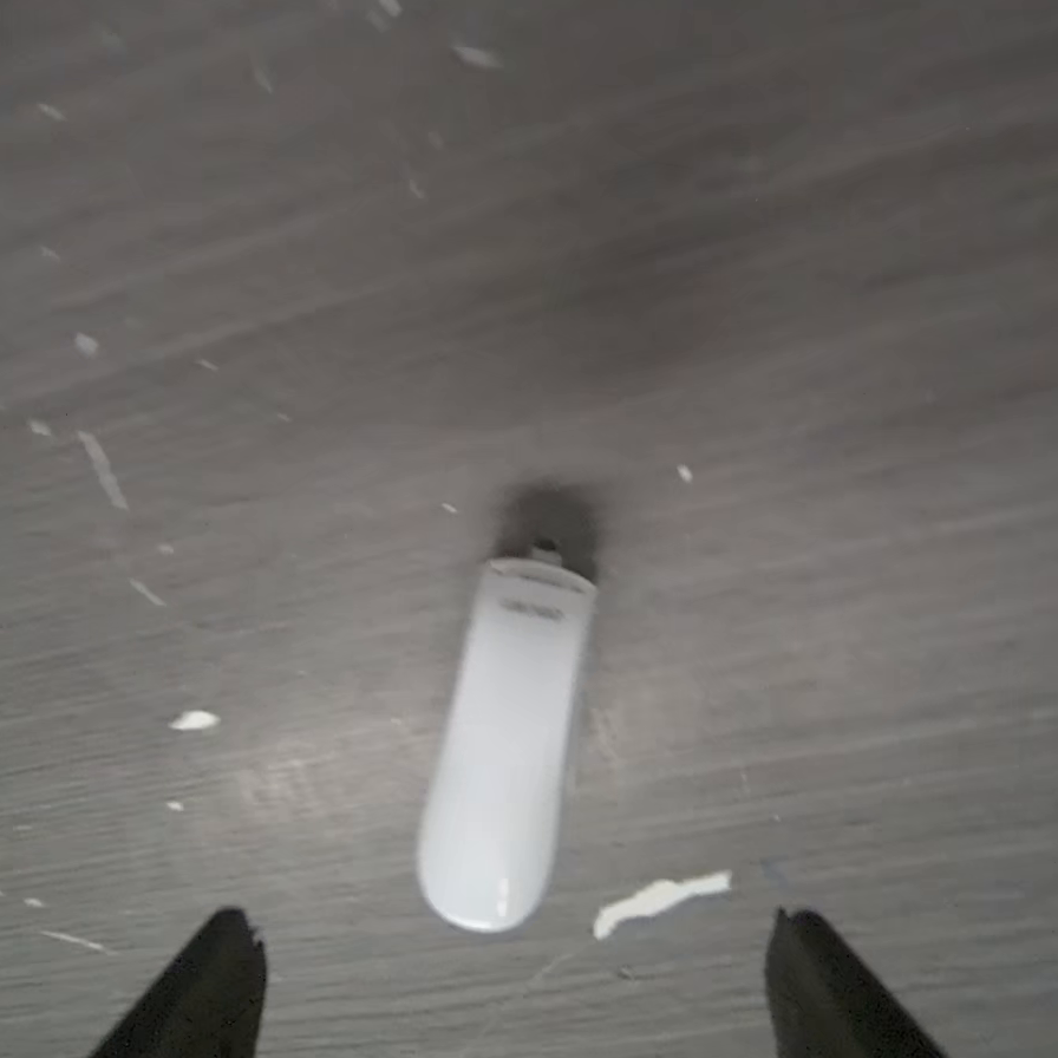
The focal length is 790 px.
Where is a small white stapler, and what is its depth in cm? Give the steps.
Pixel: (507, 749)
Edge pixels: (444, 730), (568, 751)
Size in the image = √((568 - 444)² + (751 - 730)²) = 126 px
Physical size ≈ 2.2 cm
Distance = focal length × physical size / size in the image = 790 × 2.2 / 126 = 13.8 cm
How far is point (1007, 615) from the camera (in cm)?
15.3
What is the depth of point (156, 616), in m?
0.179
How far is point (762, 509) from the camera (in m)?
0.155
